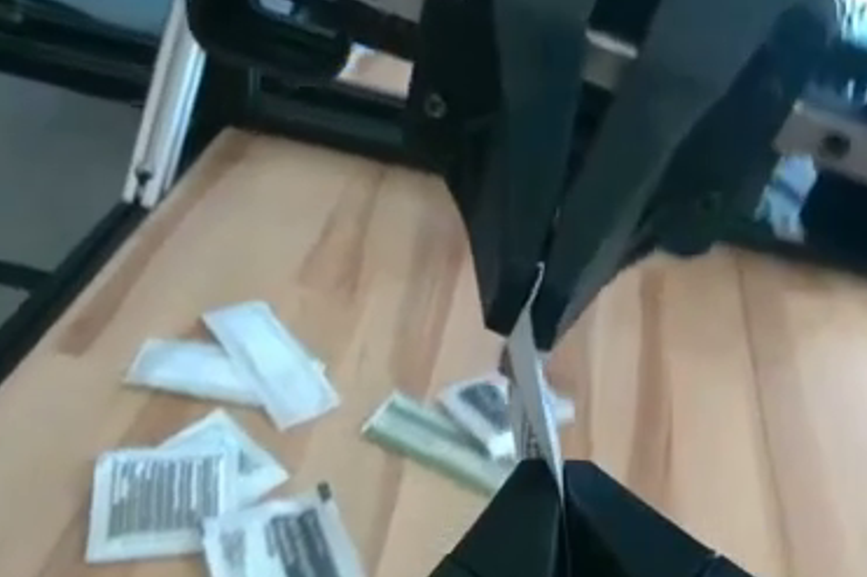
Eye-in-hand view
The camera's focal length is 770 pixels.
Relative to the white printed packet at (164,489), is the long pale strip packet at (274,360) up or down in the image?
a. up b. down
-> a.
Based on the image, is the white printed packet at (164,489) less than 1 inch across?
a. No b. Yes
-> a.
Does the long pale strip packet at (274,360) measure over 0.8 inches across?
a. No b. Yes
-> b.
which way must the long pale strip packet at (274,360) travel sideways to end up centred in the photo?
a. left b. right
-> b.
